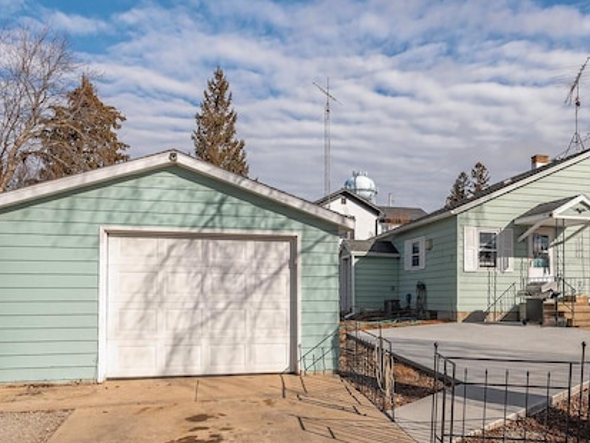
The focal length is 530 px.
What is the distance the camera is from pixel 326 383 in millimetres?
7776

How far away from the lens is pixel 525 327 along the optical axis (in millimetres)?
12653

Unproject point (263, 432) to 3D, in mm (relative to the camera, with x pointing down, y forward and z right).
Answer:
(2198, 5471, -321)

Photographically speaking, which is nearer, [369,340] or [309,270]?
[309,270]

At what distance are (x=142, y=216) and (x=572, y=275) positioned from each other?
12.9 m

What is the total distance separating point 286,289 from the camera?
8633 millimetres

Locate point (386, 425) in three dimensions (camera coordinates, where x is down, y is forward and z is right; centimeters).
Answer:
(221, 558, 100)

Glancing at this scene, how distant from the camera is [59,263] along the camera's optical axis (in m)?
8.06

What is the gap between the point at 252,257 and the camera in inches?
340

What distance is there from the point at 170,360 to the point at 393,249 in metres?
13.3

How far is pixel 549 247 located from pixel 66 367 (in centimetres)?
1339

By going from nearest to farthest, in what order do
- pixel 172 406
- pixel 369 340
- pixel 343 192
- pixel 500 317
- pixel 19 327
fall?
1. pixel 172 406
2. pixel 19 327
3. pixel 369 340
4. pixel 500 317
5. pixel 343 192

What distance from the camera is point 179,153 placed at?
8.34m

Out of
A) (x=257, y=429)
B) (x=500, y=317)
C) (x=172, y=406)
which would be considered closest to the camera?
(x=257, y=429)

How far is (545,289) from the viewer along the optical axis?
13962 mm

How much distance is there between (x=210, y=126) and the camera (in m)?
36.8

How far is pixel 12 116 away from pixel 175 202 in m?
16.8

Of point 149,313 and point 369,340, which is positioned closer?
point 149,313

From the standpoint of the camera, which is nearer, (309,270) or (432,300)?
(309,270)

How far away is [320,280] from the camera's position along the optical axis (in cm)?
862

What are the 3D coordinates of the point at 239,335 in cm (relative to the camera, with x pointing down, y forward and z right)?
(181, 845, -87)

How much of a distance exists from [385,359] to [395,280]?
13.2m

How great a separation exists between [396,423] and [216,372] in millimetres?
3607
